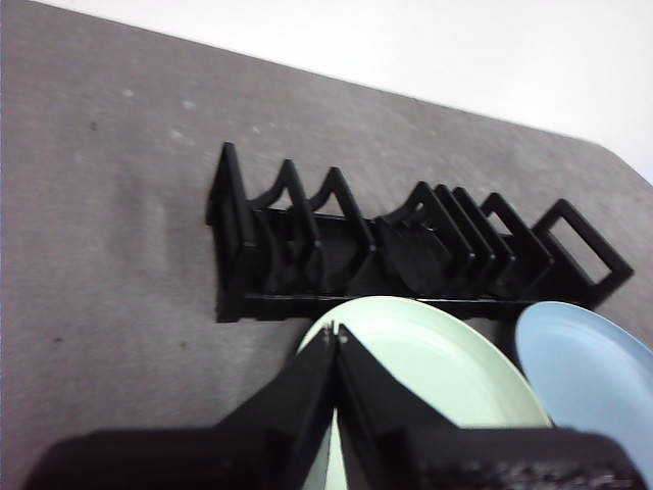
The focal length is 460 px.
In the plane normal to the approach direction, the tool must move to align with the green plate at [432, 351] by 8.0 cm to the right and 14.3 cm down.
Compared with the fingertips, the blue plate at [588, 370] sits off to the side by 24.2 cm to the right.
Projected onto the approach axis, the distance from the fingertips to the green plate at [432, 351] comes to 21.2 cm.
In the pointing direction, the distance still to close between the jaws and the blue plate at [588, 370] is 26.1 cm.
